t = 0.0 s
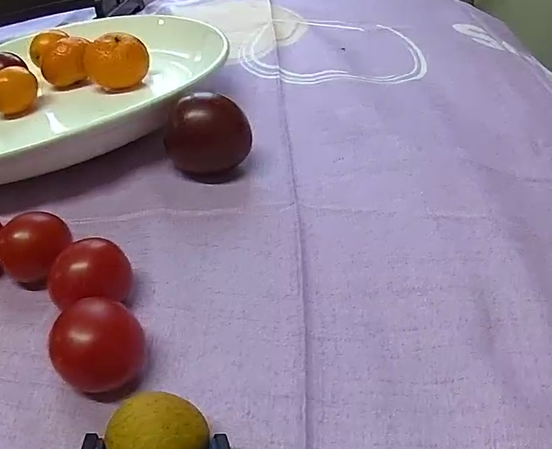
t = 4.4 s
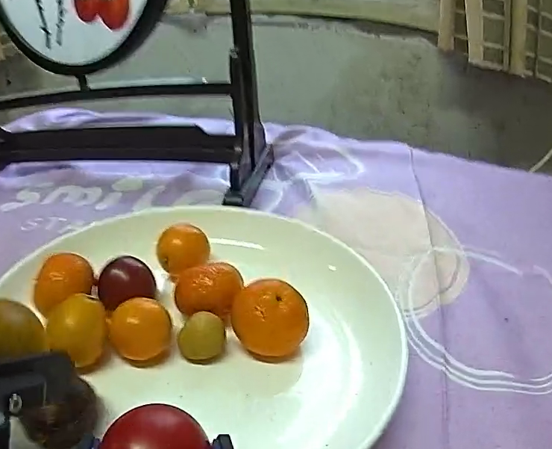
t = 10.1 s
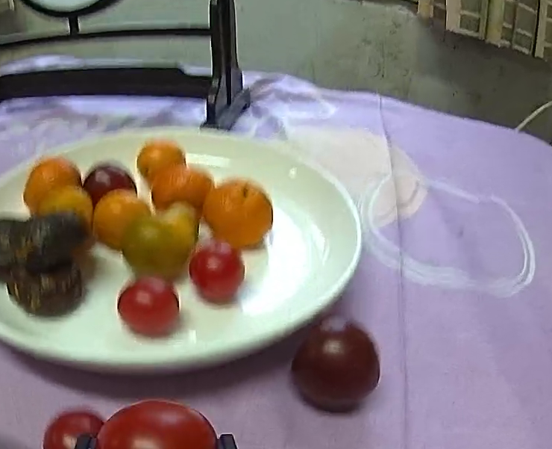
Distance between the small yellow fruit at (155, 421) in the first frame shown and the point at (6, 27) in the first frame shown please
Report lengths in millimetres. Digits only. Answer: 596
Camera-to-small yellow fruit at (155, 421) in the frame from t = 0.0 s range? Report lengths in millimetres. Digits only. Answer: 102
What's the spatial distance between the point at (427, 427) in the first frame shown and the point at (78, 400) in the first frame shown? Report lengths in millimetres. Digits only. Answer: 112
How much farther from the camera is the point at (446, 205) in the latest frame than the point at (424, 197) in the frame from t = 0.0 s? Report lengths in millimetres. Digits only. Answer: 151
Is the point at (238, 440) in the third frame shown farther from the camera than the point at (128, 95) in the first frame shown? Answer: nope
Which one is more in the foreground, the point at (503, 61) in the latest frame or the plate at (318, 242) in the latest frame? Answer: plate at (318, 242) in the latest frame
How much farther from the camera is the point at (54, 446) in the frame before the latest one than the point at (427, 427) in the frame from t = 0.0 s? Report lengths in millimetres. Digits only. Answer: 54
